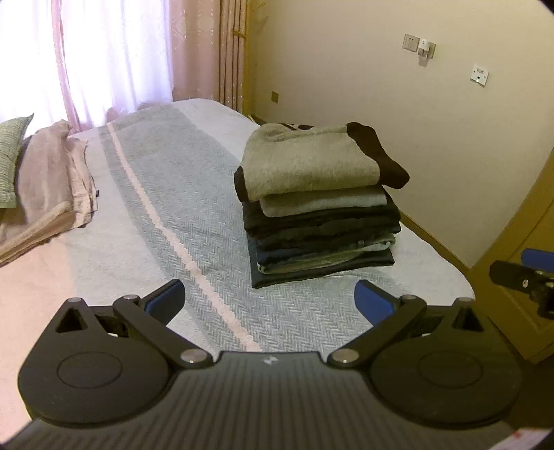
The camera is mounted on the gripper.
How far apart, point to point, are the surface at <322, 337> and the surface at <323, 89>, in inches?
68 inches
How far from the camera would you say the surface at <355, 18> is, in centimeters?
115 centimeters
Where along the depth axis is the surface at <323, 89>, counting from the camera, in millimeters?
1635 millimeters
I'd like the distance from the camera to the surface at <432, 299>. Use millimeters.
499 millimeters
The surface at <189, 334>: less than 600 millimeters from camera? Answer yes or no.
yes
